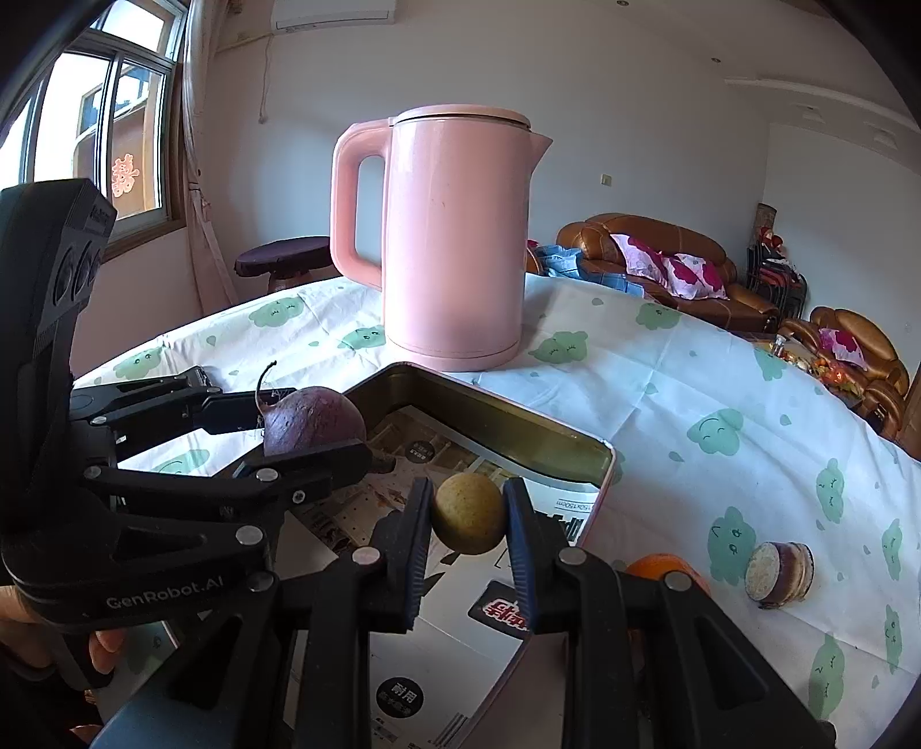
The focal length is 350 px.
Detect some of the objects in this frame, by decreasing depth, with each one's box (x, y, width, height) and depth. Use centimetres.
pink floral pillow: [675, 254, 54, 46], 225.1 cm
brown leather sofa: [557, 213, 224, 120], 217.7 cm
pink floral pillow: [663, 256, 47, 44], 205.9 cm
pink floral pillow: [611, 234, 57, 54], 199.3 cm
dark round stool: [234, 236, 106, 57], 158.3 cm
blue denim clothing: [533, 245, 111, 53], 126.5 cm
pink electric kettle: [330, 105, 222, 266], 27.5 cm
rectangular metal tray: [345, 362, 270, 127], 19.8 cm
orange fruit: [626, 554, 84, 42], 12.1 cm

